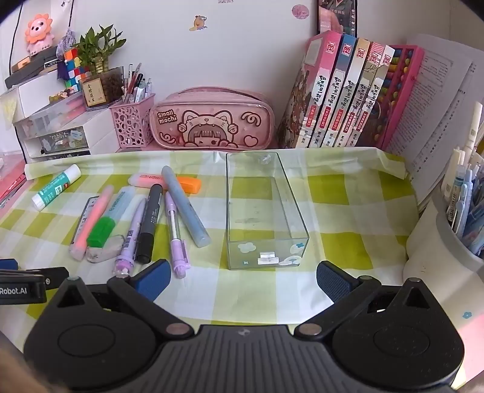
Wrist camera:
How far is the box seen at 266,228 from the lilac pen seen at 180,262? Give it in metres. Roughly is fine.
Approximately 0.11 metres.
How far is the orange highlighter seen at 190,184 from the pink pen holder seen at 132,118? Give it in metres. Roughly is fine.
Approximately 0.23 metres.
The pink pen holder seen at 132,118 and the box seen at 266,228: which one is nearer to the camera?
The box.
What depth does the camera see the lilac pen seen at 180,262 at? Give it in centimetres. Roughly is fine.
Approximately 21 centimetres.
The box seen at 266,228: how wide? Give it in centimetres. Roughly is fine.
Approximately 9 centimetres.
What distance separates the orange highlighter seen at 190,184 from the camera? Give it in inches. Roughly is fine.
Approximately 12 inches.
